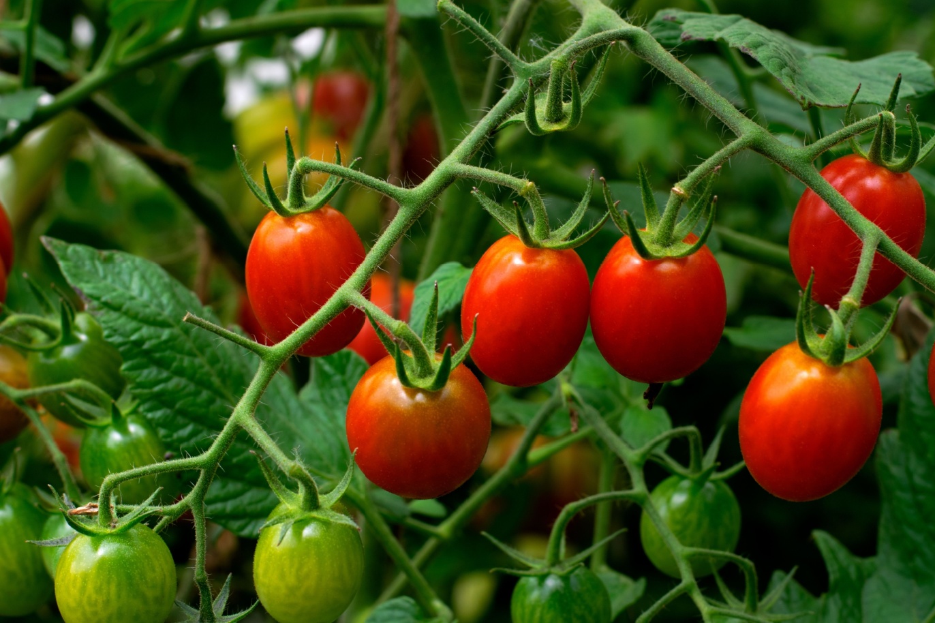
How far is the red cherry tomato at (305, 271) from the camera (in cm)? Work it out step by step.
Edges: (326, 204), (326, 355)
True size: about 3.2 cm
Size in the image = 355 - 204 = 151 px
Focal length: about 2920 px
Depth = focal length * true size / size in the image = 2920 * 3.2 / 151 = 61.9 cm
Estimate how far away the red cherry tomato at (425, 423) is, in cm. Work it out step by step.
Edges: (345, 426), (490, 426)
True size: about 3.0 cm
Size in the image = 490 - 345 = 145 px
Depth = focal length * true size / size in the image = 2920 * 3.0 / 145 = 60.4 cm
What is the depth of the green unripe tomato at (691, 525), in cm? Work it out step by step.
Edges: (678, 475), (678, 577)
True size: about 2.3 cm
Size in the image = 577 - 475 = 102 px
Depth = focal length * true size / size in the image = 2920 * 2.3 / 102 = 65.8 cm
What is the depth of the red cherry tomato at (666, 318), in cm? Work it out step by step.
Edges: (628, 236), (628, 378)
True size: about 3.0 cm
Size in the image = 378 - 236 = 142 px
Depth = focal length * true size / size in the image = 2920 * 3.0 / 142 = 61.7 cm
